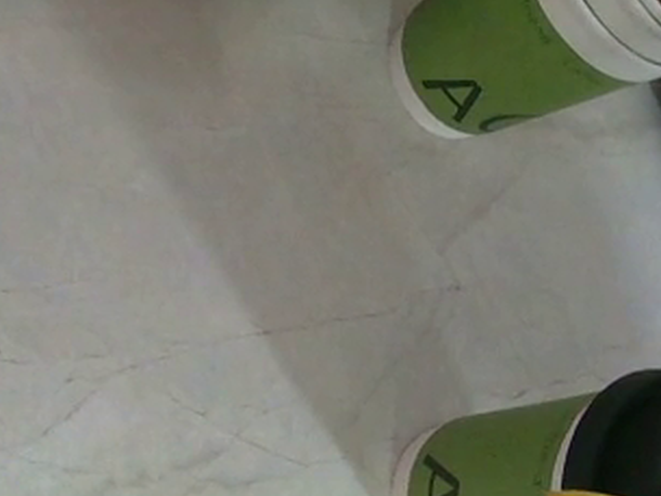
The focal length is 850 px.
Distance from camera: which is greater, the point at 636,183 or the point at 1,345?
the point at 636,183
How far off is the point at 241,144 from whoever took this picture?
33.0 centimetres
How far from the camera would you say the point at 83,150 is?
29.4 centimetres
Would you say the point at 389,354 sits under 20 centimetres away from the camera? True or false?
false
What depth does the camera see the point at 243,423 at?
30.6 centimetres
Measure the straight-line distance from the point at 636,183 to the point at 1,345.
32.9 centimetres
